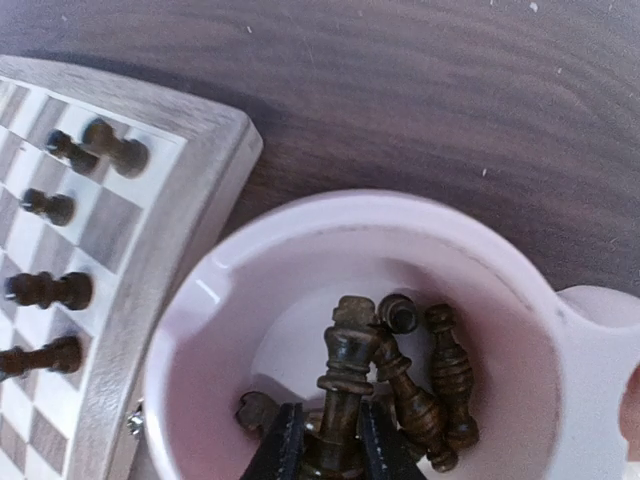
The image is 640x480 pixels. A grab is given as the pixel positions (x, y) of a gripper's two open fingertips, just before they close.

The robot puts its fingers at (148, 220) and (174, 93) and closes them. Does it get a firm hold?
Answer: No

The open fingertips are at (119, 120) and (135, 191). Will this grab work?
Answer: Yes

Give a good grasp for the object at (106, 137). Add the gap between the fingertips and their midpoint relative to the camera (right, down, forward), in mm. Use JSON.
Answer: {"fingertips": [[104, 192], [148, 120]], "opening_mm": 36, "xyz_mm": [-84, -34, 123]}

